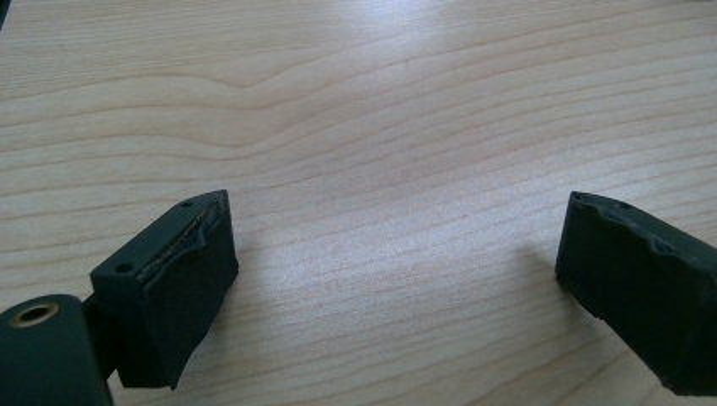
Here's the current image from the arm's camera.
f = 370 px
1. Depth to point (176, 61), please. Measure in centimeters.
roughly 13.2 centimeters
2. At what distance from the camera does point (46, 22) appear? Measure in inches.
roughly 5.6 inches
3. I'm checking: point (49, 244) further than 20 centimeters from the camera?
no
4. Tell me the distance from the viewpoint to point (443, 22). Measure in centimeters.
roughly 13.9 centimeters
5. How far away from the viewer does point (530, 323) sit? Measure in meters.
roughly 0.092 meters
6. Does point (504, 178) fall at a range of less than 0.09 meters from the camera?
no
